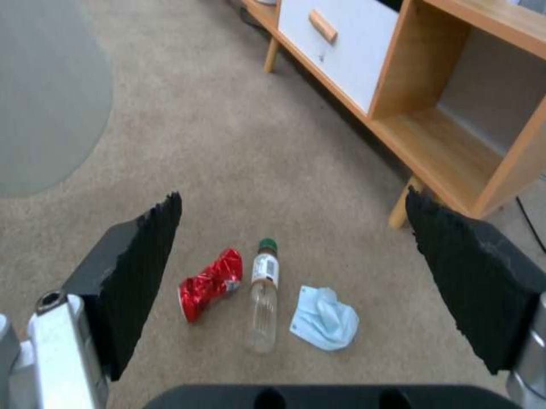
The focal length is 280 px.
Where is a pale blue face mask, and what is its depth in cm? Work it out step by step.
Pixel: (327, 322)
Edges: (295, 310), (356, 327)
Span in the image = sqrt((356 - 295)^2 + (327 - 310)^2) = 63 px
True span ≈ 11.7 cm
Depth = focal length * true span / span in the image = 280 * 11.7 / 63 = 52.0 cm
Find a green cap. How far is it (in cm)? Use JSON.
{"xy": [266, 243], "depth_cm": 56.9}
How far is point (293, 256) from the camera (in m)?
0.624
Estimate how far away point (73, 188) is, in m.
0.621
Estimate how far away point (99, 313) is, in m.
0.069
